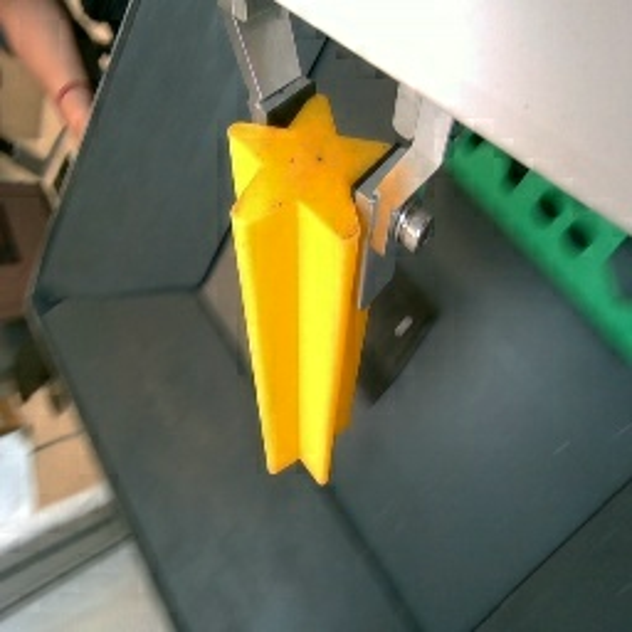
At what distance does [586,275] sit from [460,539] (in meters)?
0.25

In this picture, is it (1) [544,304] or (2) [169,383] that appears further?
(2) [169,383]

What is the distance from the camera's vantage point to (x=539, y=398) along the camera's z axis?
397 mm

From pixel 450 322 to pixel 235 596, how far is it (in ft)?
1.13

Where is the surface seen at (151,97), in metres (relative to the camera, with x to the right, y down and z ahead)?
(-0.206, -0.216, 0.502)

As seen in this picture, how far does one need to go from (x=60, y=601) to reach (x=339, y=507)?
350mm

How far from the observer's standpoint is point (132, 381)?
1.776ft

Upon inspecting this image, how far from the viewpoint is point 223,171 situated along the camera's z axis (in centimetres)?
54.7

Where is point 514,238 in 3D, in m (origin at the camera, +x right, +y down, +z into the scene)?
(0.219, -0.062, 0.406)

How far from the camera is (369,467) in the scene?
19.08 inches

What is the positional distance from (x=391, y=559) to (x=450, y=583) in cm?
7.0

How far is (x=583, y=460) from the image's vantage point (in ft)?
1.25

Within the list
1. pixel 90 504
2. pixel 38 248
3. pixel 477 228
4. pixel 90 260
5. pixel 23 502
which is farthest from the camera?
pixel 38 248

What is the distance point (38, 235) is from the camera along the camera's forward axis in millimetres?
994

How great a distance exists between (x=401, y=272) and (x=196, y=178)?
0.31 metres

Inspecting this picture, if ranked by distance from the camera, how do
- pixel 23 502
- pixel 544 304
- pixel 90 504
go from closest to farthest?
pixel 544 304 → pixel 23 502 → pixel 90 504

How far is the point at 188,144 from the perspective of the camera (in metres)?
0.53

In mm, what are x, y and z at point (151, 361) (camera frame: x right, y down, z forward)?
(-228, 50, 557)

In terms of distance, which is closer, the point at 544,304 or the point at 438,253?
the point at 544,304

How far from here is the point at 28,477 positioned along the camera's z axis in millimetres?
481

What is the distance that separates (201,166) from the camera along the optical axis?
0.54 meters

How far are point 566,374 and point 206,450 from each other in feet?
1.40

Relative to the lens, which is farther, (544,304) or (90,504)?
(90,504)
